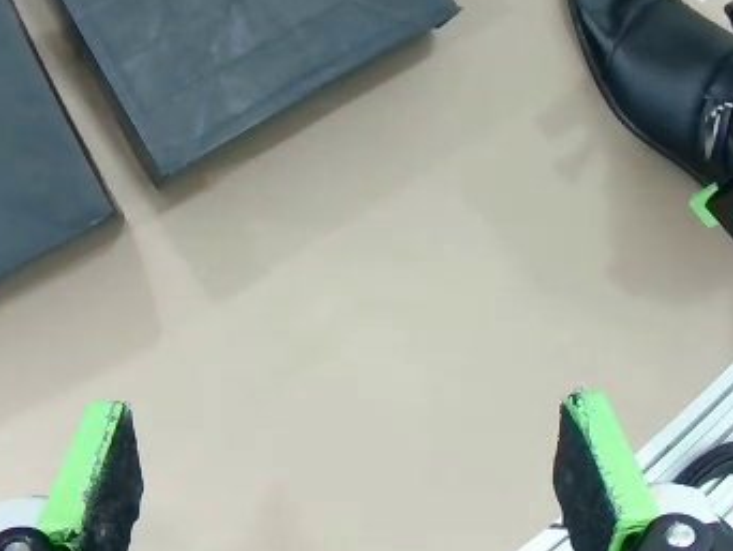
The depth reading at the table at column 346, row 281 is 48.8 centimetres.
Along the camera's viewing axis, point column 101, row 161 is 48.4 centimetres out.
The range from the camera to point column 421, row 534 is 46.4 centimetres.
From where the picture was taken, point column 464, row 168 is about 51.0 centimetres away.
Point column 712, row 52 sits 47.0 centimetres from the camera.
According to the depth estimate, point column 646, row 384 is 49.7 centimetres from the camera.
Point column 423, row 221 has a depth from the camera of 50.0 centimetres.
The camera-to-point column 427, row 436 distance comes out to 47.5 centimetres.
